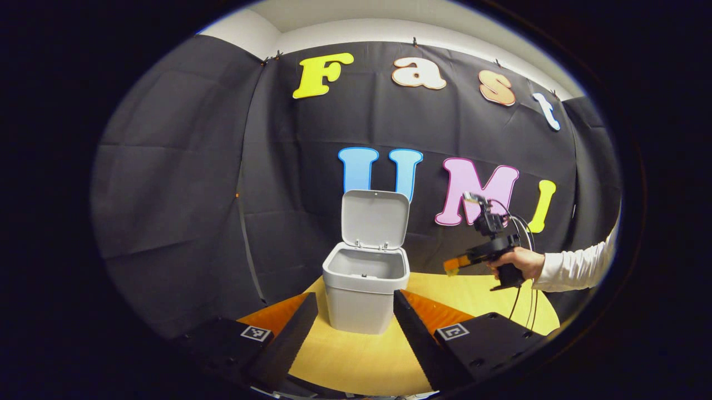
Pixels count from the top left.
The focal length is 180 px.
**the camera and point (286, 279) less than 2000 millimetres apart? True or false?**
true

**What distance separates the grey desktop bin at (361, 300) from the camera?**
392 millimetres

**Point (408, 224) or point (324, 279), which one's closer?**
point (324, 279)

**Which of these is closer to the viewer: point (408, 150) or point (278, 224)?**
point (408, 150)

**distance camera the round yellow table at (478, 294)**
585 millimetres

